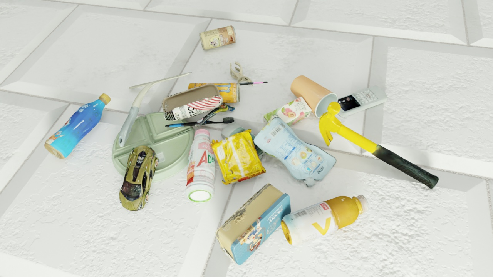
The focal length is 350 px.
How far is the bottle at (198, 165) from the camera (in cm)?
87.2
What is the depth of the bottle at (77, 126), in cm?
97.9
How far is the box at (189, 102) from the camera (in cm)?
95.4
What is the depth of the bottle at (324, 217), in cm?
75.7
